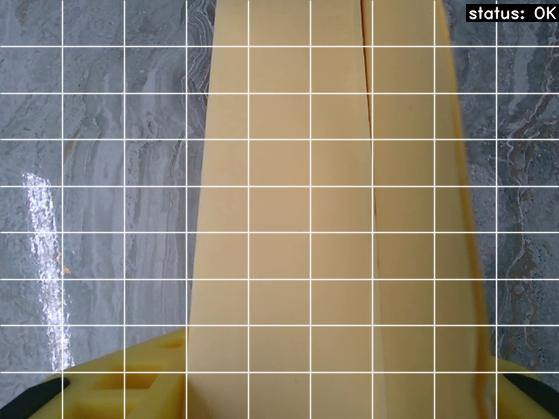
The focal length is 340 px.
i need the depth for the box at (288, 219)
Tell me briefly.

Somewhere near 6.8 cm.

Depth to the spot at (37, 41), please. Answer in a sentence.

The spot at (37, 41) sits about 19.2 cm away.

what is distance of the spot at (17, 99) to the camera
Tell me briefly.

Around 18.3 cm.

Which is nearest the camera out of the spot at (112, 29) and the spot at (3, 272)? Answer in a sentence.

The spot at (3, 272) is in front.

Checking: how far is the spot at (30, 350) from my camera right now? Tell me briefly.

Somewhere near 15.5 cm.

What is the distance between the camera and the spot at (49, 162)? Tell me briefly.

Approximately 17.7 cm.

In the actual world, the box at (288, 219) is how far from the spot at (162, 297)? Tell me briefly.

Close to 12.2 cm.

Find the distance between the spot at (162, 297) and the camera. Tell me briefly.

Looks like 16.6 cm.

